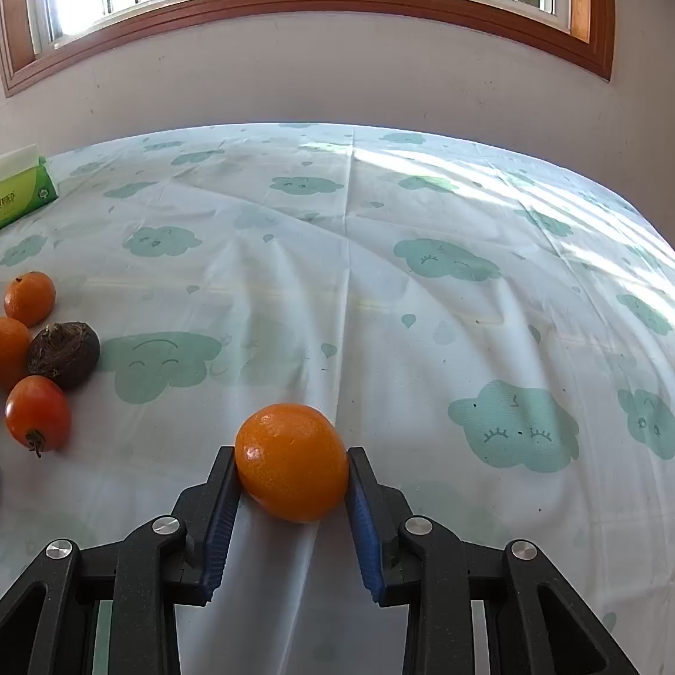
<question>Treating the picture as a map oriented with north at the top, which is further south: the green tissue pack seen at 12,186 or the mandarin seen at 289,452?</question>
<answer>the mandarin</answer>
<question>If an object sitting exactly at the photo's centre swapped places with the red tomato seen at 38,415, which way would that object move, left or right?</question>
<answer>left</answer>
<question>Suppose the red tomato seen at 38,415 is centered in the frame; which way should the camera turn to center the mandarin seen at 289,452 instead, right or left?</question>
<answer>right</answer>
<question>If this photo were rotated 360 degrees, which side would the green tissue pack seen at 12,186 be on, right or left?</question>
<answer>left</answer>
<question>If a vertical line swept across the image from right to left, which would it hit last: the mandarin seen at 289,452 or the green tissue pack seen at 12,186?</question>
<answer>the green tissue pack</answer>
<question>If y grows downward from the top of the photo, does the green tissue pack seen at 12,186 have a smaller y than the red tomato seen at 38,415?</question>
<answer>yes</answer>
